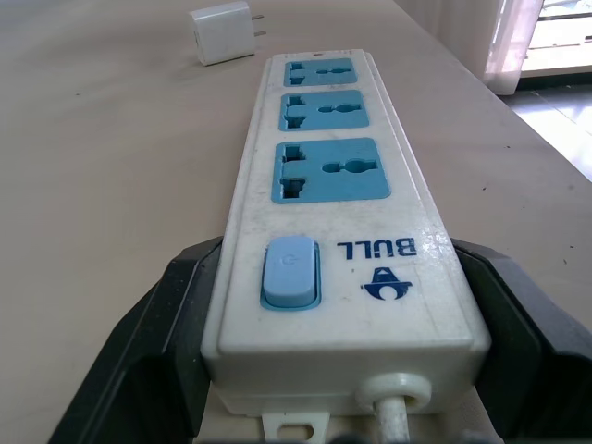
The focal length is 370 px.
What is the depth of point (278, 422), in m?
0.09
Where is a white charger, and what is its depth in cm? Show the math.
Location: (223, 27)
Edge pixels: (196, 38), (253, 26)
Size in pixels = sqrt((253 - 196)^2 + (38 - 26)^2) = 58 px
True size ≈ 4.5 cm
Depth = focal length * true size / size in pixels = 370 * 4.5 / 58 = 28.7 cm
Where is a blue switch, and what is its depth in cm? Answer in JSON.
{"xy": [290, 272], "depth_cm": 7.8}
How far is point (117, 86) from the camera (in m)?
0.26
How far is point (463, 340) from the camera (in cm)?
6.7
